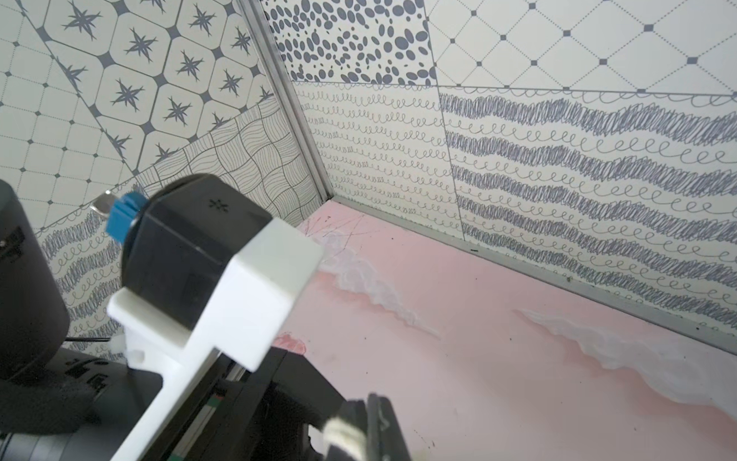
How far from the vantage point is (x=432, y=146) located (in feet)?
1.979

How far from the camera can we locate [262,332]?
10.0 cm

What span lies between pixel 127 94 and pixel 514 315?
69.3cm

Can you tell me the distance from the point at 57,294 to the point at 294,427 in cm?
10.8

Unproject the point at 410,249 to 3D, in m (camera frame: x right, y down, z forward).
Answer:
(0.078, 0.031, 0.693)

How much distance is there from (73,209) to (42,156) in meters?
0.088

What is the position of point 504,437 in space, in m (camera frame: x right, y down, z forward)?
(0.150, 0.211, 0.427)

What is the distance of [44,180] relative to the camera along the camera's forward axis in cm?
56.0

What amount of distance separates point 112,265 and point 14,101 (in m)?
0.277

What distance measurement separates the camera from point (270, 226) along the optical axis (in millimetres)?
111

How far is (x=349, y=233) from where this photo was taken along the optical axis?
0.780 m

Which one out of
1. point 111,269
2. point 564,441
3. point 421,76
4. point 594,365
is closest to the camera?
point 564,441

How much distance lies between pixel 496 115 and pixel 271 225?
17.56 inches

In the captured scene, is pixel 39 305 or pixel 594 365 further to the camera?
pixel 594 365

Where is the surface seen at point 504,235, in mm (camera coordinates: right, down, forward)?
(219, 5, 608)

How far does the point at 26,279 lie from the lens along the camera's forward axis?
130mm

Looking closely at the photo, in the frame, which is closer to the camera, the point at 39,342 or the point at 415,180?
the point at 39,342

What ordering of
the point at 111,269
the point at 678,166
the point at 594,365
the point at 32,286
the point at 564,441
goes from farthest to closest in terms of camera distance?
the point at 111,269 > the point at 594,365 > the point at 564,441 > the point at 678,166 > the point at 32,286

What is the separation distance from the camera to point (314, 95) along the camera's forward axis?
75.0cm

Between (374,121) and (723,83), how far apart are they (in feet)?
1.518

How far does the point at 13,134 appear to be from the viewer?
522mm

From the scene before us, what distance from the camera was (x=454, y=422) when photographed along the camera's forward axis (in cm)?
45.4

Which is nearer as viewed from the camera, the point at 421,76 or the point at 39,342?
the point at 39,342
